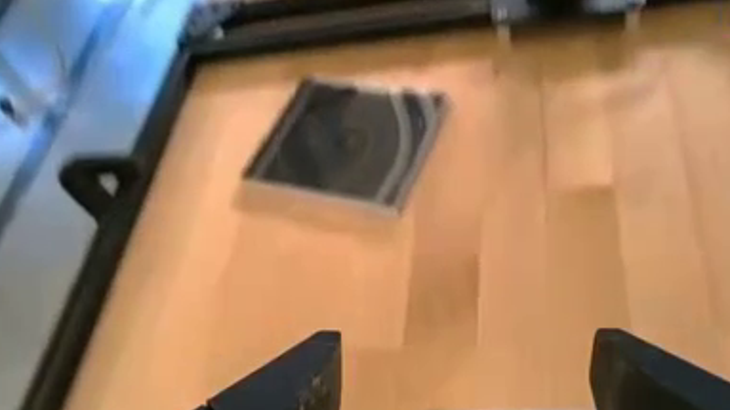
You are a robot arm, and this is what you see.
[request] What's the range from the camera to the spot at pixel (515, 143)?
A: 0.875 m B: 2.933 m C: 1.602 m D: 0.478 m
[reply] D
[request] What's the z-distance of the spot at pixel (294, 405) from the camera?
A: 0.046 m B: 0.076 m C: 0.125 m
[reply] B
[request] Tell me if the spot at pixel (445, 245) is beyond 0.8 m from the camera.
A: Yes B: No
[reply] B
[request] How do the spot at pixel (54, 23) and the spot at pixel (551, 327) compare, which is closer to the camera?
A: the spot at pixel (54, 23) B: the spot at pixel (551, 327)
[reply] B
[request] Estimate how far from the lens the spot at pixel (90, 6) is.
A: 1.015 m B: 2.022 m C: 2.854 m D: 1.433 m
[reply] C
[request] Now find how far the spot at pixel (294, 405) is from the spot at pixel (229, 155).
A: 0.498 m B: 1.056 m
[reply] A
[request] Can you tell how far the spot at pixel (229, 155) is from the camera?
A: 0.556 m B: 2.130 m C: 1.089 m
[reply] A
[request] Q: distance between the spot at pixel (551, 327) and the spot at pixel (54, 23)?
A: 1.879 m B: 3.024 m
[reply] B
